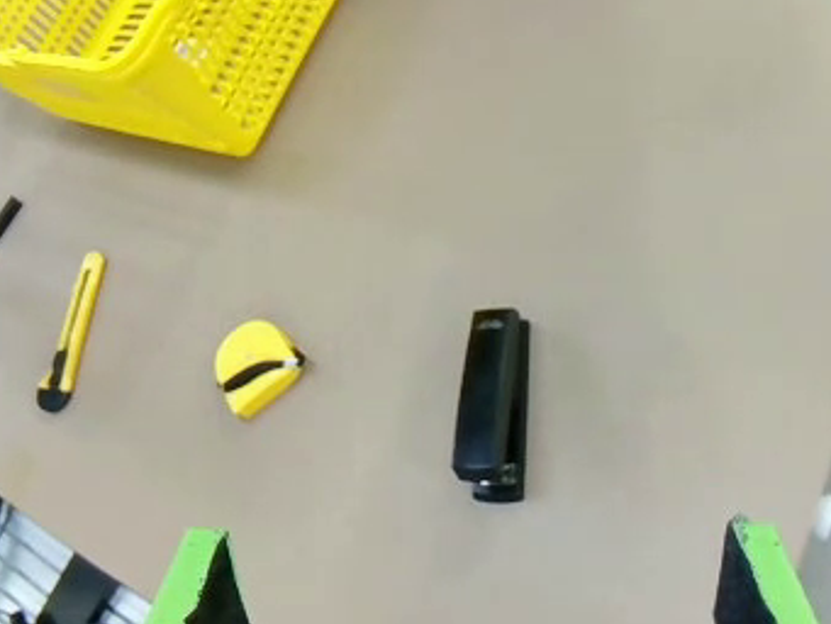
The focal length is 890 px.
the black stapler at pixel [495, 388] span across: 40 mm
object length the black stapler at pixel [495, 388]: 118 mm
closer one (the black stapler at pixel [495, 388], the yellow utility knife at pixel [57, 388]): the black stapler
